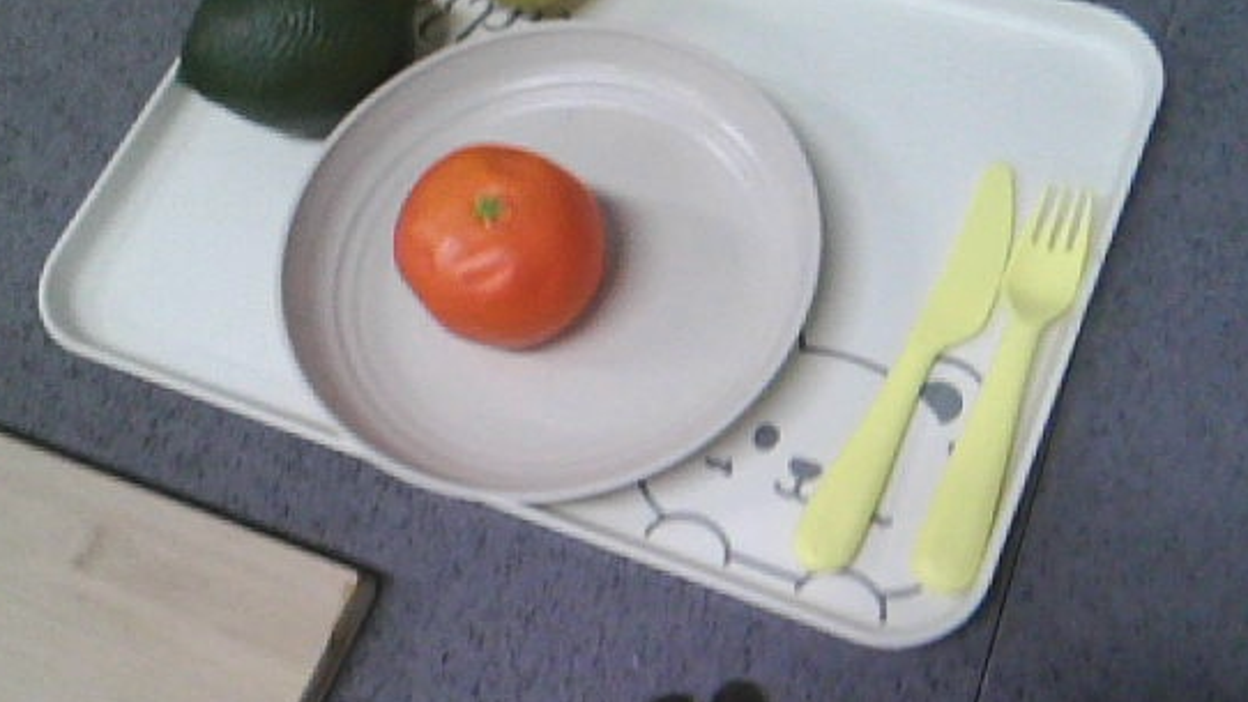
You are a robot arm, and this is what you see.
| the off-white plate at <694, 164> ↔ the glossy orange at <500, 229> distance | 10.1 centimetres |
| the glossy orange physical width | 7.0 centimetres |
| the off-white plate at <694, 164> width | 20.0 centimetres |
